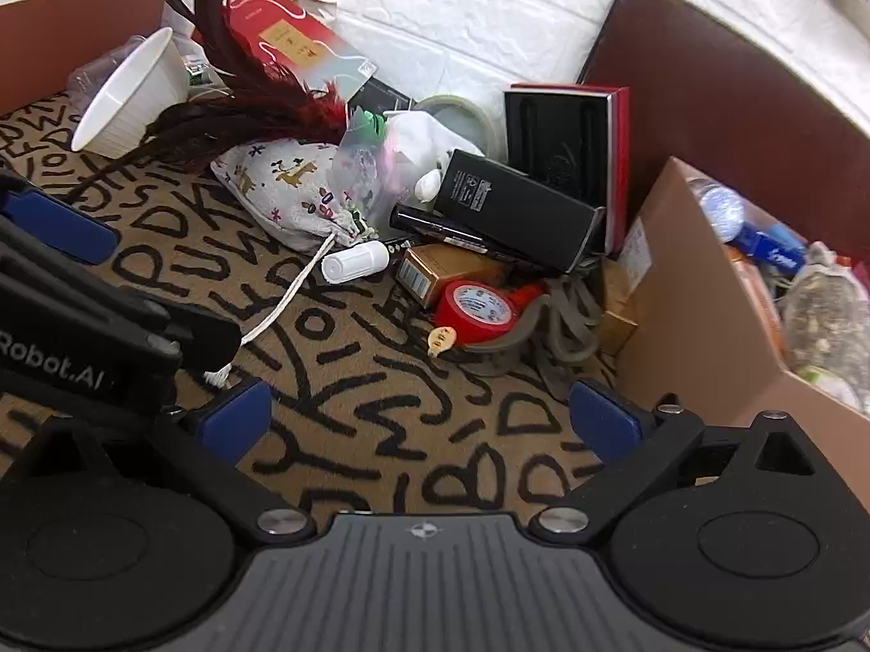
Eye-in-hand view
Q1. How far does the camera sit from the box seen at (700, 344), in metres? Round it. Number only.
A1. 0.21

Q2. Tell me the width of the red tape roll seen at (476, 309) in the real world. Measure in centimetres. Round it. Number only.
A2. 4

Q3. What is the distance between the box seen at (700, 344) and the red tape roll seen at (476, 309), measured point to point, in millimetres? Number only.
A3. 126

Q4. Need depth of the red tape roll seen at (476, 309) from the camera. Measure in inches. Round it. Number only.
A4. 11

